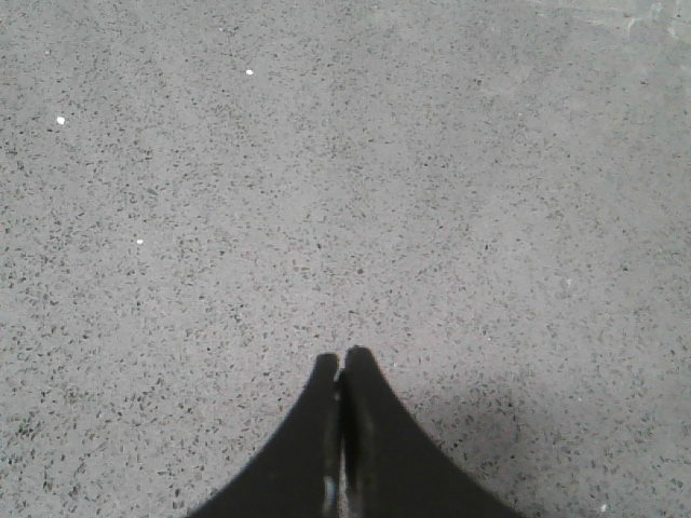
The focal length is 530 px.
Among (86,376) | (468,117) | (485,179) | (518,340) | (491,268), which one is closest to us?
(86,376)

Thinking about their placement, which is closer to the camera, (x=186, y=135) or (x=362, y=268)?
(x=362, y=268)

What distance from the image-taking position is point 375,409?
8.8 centimetres

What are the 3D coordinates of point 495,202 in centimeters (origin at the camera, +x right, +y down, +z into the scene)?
(9.2, -2.7, 32.1)

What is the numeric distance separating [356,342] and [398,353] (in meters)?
0.022

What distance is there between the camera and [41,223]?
28.9 cm

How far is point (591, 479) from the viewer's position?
0.790ft

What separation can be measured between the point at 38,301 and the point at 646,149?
0.374 m

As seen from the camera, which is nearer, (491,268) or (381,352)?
(381,352)

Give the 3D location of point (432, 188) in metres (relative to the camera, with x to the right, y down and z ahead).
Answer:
(0.055, -0.035, 0.323)

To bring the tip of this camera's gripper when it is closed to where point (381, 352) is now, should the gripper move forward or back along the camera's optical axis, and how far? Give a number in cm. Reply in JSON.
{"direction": "forward", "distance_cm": 14.8}

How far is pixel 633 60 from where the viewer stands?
404 millimetres

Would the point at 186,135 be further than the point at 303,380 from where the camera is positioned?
Yes

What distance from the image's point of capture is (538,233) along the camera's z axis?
0.311 meters

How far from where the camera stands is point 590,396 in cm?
26.1

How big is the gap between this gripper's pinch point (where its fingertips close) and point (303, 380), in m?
0.143

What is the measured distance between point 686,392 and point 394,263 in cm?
15.8

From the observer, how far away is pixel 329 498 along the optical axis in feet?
0.215

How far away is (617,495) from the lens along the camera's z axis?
23.8 centimetres

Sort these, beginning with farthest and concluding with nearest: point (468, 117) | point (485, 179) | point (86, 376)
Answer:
point (468, 117)
point (485, 179)
point (86, 376)

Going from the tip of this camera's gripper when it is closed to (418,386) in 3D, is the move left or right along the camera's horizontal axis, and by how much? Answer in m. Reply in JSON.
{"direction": "right", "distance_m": 0.034}

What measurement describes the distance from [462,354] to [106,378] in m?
0.170

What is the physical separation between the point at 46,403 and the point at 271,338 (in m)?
0.103

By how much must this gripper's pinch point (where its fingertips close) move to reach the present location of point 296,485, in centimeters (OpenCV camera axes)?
(-0.9, -0.2, -4.9)

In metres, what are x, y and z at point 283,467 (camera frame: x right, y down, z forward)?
(-0.008, 0.030, 0.072)

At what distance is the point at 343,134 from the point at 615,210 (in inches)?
6.82

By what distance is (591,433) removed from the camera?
25.2 cm
